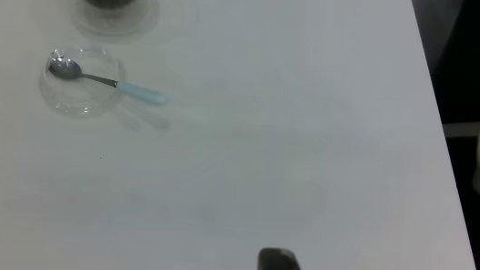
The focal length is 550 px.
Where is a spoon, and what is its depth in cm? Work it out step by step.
Pixel: (63, 67)
Opposite edges: (51, 61), (158, 104)
Size in pixels = √((158 − 51)² + (104 − 61)²) = 115 px
True size ≈ 12.1 cm
Distance = focal length × true size ÷ size in pixels = 550 × 12.1 ÷ 115 = 57.9 cm
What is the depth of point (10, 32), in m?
0.602
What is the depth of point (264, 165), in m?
0.526
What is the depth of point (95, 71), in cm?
57.8
